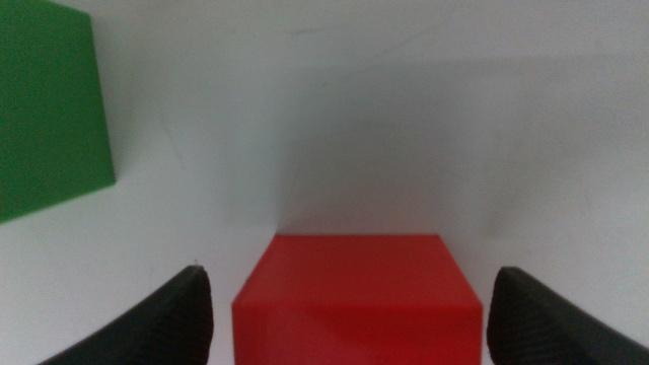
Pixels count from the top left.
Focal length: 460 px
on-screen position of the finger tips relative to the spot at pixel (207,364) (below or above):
above
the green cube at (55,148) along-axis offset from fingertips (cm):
0.8
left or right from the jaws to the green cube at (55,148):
left
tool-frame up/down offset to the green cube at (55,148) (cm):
up: 4.0
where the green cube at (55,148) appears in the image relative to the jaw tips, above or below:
above
